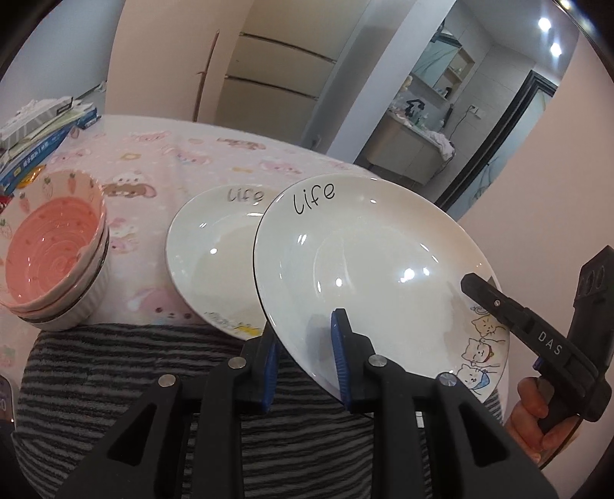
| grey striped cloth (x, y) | (134, 364) |
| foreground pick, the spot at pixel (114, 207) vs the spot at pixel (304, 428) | the spot at pixel (304, 428) |
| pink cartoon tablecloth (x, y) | (184, 161) |
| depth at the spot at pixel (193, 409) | 6.1cm |
